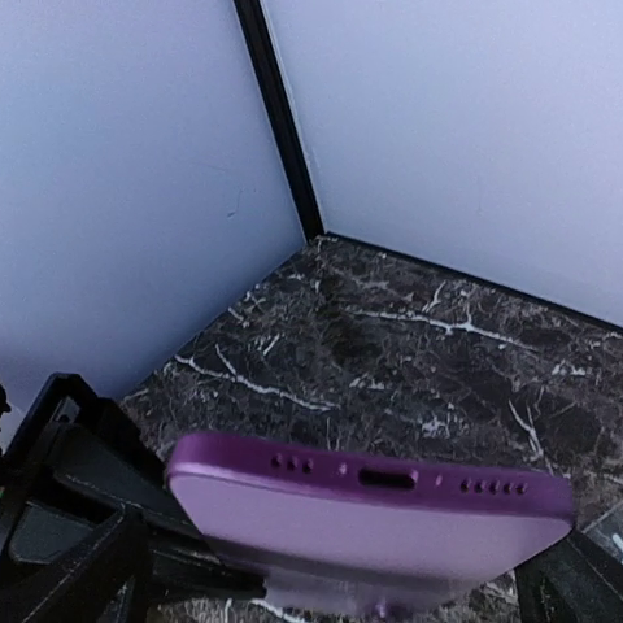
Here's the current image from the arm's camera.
In the gripper's own coordinates, how far up or down is the purple phone case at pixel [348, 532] from its approach axis? (in centimetres) Roughly is fine. Answer: up by 2
